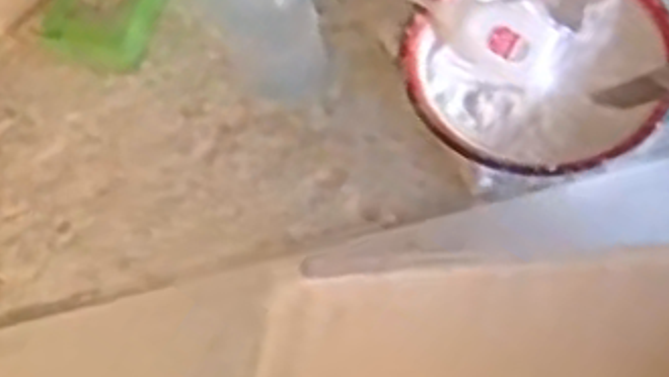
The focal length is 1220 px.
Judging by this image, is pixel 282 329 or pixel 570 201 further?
pixel 570 201

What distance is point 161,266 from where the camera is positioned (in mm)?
779

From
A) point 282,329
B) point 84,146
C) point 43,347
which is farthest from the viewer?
point 84,146

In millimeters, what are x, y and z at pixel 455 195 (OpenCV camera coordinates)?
(77, 5, 777)

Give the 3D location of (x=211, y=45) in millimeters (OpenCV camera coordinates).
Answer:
(-83, -98, 844)

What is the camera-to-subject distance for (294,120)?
0.824 m

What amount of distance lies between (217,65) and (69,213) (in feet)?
0.452

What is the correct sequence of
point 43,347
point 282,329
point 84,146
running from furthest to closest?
point 84,146 > point 43,347 > point 282,329

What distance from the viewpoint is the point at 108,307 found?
756 mm

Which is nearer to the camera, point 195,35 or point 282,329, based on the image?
point 282,329

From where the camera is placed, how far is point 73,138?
830mm

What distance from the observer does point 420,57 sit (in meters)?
0.783

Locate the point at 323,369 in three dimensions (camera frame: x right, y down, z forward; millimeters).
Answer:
(-3, 47, 321)

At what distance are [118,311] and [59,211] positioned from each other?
3.54 inches

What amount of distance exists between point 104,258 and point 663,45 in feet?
1.244

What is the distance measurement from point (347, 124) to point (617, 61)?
0.182 meters

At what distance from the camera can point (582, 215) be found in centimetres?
76.3

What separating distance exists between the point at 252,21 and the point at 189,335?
0.190 meters

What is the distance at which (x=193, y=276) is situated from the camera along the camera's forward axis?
77.6cm

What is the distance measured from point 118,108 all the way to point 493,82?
25.3cm

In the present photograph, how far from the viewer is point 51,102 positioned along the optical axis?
0.845m

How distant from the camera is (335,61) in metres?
0.829

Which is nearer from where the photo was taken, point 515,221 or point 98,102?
point 515,221
